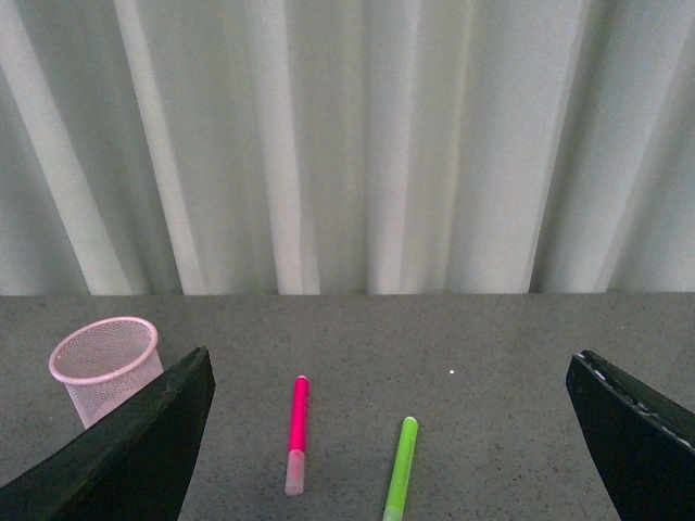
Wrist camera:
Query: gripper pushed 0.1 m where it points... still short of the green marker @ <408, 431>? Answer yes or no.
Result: Yes
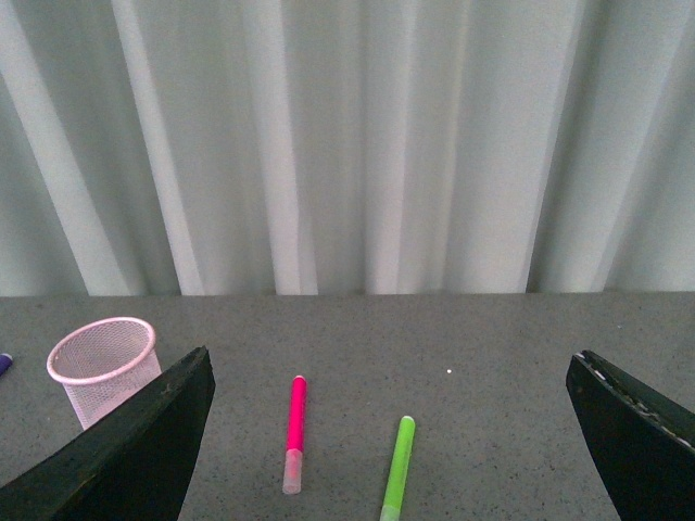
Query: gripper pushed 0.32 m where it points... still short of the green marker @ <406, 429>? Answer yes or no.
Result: No
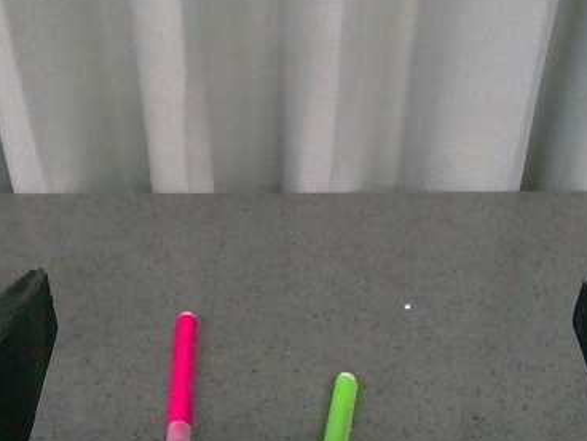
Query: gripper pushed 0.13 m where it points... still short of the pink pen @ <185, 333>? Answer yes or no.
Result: Yes
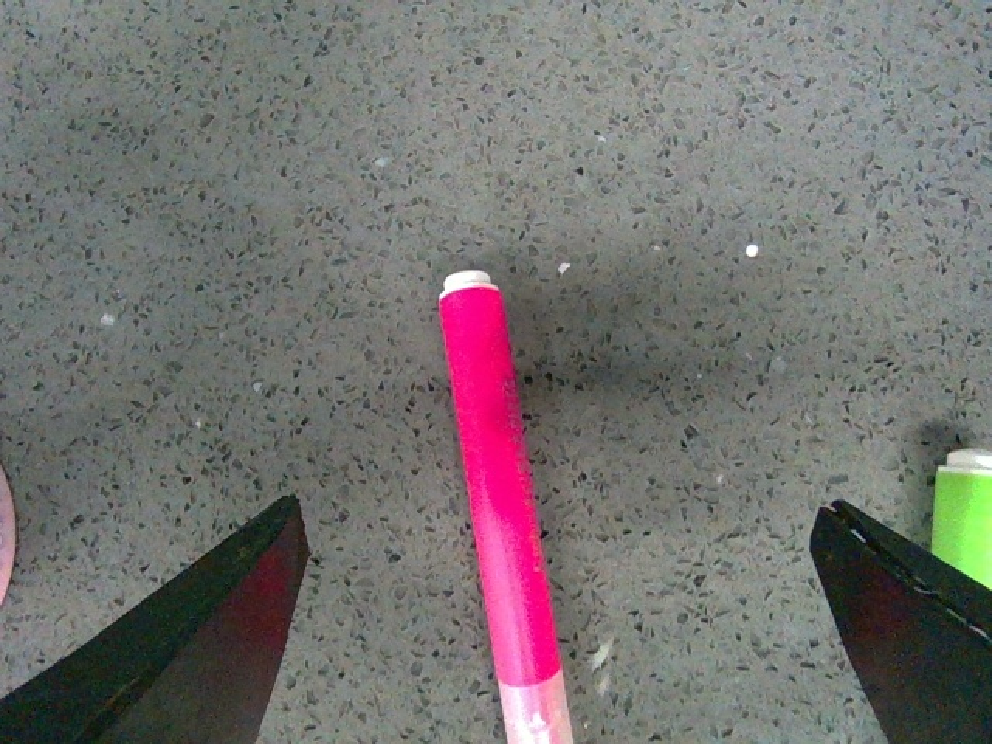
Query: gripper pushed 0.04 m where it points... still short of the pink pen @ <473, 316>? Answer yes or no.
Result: Yes
